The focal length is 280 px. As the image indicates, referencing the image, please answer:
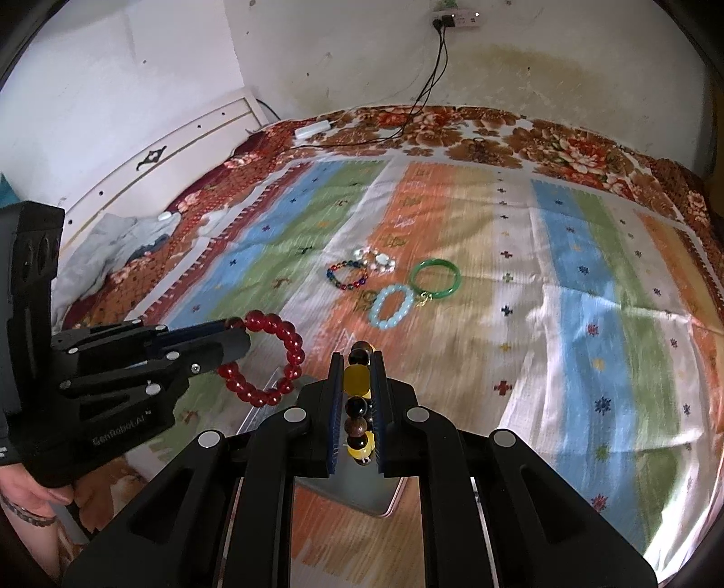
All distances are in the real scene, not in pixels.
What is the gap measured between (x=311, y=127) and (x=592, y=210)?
3.245 ft

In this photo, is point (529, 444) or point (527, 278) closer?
point (529, 444)

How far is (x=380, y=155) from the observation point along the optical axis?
72.1cm

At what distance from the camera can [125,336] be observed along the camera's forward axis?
0.11 m

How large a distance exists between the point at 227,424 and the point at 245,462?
25.4 cm

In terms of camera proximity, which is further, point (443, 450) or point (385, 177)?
point (385, 177)

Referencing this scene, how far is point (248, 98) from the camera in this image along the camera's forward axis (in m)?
0.98

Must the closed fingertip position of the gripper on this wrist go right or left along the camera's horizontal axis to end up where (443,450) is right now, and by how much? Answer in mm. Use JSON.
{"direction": "right", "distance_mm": 21}

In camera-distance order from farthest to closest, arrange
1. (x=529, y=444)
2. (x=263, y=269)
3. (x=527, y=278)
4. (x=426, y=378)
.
(x=263, y=269) > (x=527, y=278) > (x=426, y=378) > (x=529, y=444)

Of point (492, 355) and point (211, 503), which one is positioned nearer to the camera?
point (211, 503)

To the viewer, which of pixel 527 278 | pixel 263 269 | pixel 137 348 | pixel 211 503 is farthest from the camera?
pixel 263 269

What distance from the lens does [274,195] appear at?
0.65m

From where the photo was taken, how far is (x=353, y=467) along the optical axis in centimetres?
22.8

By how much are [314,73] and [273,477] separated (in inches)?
50.50

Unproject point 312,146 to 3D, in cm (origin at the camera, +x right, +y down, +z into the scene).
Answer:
(-16.7, -52.3, 85.9)

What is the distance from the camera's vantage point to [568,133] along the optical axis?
2.004 feet

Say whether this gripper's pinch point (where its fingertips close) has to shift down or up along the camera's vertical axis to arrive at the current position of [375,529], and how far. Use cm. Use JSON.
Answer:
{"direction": "down", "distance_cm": 16.6}

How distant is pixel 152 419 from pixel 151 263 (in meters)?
0.63

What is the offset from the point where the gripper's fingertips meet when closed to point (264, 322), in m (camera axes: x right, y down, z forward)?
(-0.058, -0.021, 0.028)

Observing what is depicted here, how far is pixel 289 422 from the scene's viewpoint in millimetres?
73

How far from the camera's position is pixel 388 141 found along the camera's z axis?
780mm

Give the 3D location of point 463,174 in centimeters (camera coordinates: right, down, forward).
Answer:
(24.5, -29.1, 58.6)

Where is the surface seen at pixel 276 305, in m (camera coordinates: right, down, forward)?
(-0.121, 0.013, 0.387)

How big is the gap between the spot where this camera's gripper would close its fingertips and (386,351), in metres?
0.19

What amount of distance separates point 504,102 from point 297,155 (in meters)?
0.76

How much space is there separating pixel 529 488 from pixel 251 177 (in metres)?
0.92

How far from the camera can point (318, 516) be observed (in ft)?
0.63
